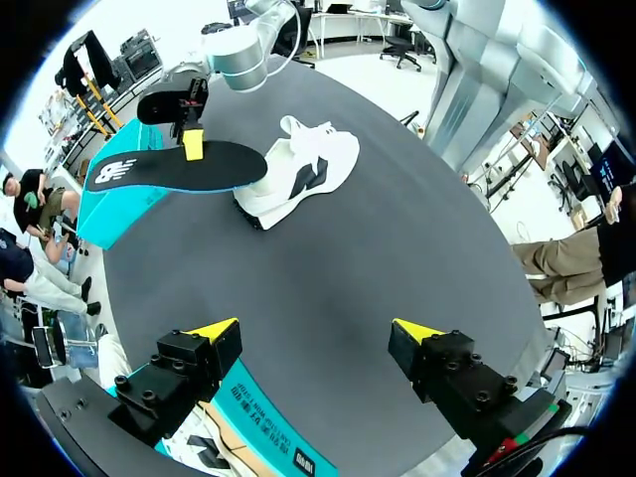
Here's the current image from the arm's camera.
(1) Could you figure out which of the spot at column 331, row 341 and the spot at column 431, row 208 is farther away? Return JSON.
Solution: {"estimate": "spot at column 431, row 208"}
(2) Of the spot at column 468, row 165 and the spot at column 379, row 352, which one is farther from the camera? Return JSON.
Solution: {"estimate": "spot at column 468, row 165"}
(3) Tell me the distance from the viewpoint to the spot at column 261, row 131. [cm] Return JSON.
Solution: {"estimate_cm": 50.1}
(4) The spot at column 385, row 85 is how far from the camera in cm? Return JSON.
Solution: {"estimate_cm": 180.7}
